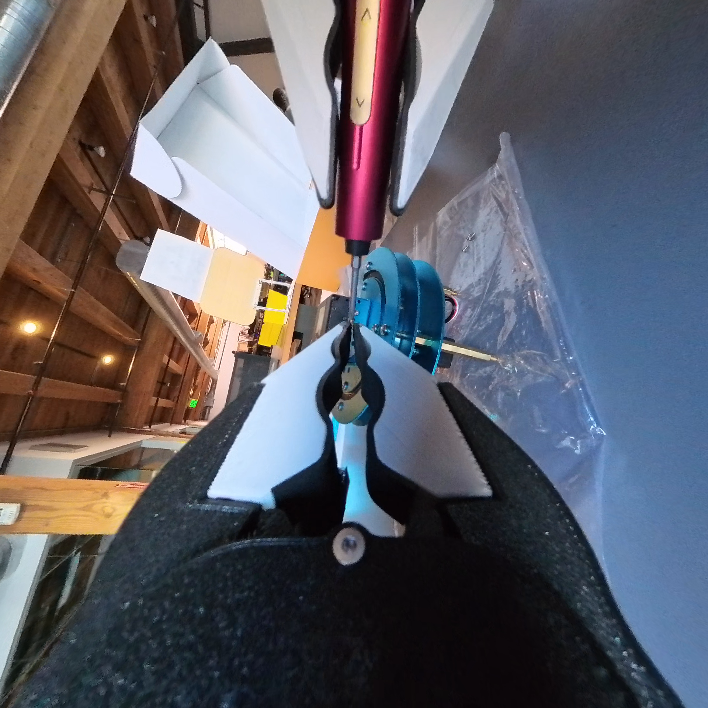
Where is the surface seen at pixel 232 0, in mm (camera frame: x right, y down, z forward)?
(-1986, -5758, 4839)

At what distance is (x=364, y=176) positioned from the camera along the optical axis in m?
0.104

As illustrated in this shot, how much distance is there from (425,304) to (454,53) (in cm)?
10.0

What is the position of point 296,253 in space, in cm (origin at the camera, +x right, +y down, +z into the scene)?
(-10.2, -17.9, 52.9)

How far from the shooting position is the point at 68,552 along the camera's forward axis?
3427 millimetres

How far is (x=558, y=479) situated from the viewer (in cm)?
13.2

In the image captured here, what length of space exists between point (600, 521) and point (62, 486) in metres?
2.887

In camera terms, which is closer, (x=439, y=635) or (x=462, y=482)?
(x=439, y=635)

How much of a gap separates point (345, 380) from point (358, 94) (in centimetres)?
12.9

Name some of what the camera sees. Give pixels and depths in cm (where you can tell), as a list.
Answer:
- open white box (214, 153): 55.0 cm
- clear plastic bag (517, 326)
- blue disc assembly (406, 306): 16.1 cm
- red electric screwdriver (362, 153): 10.1 cm

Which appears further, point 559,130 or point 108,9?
point 108,9

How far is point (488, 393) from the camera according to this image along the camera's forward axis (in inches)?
7.04

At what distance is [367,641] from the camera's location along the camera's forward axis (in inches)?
1.63

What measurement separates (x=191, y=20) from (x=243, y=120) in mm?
7157

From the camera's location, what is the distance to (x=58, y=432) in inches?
182.13

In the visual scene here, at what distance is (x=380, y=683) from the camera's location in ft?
0.125

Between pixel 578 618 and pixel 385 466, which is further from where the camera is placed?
pixel 385 466

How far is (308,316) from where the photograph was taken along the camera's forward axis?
1.425 meters
